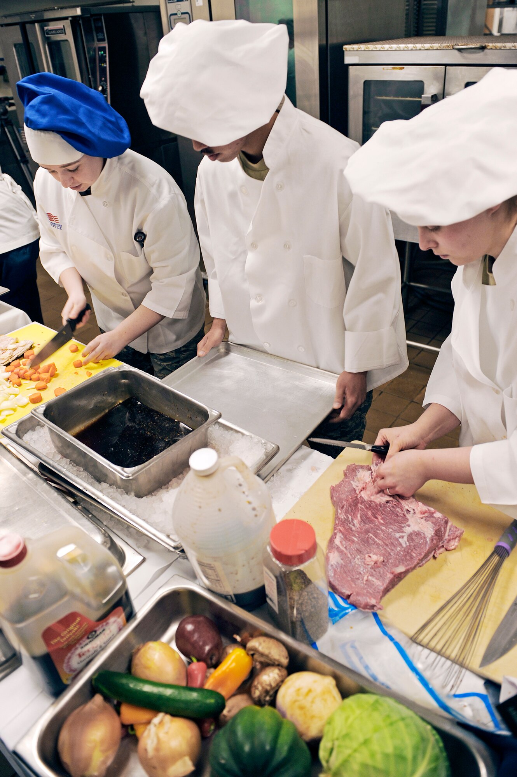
Query: Camera distance of the chef hat on man at (216, 78) in metres? Number only.
Result: 1.52
Query: When you look at this picture and think about how far things are from the camera, which would you say is nearer, the chef knife at (352, 444) or the plastic jug at (224, 525)?
Result: plastic jug
Query: Checking: how far is the marbled meat at (379, 538) from my camera right now in metres? Number only.
Result: 1.34
Query: If you stretched a string from the chef knife at (352, 444) straight to the zucchini at (160, 694), how long would it be in metres? Number only.
Result: 0.69
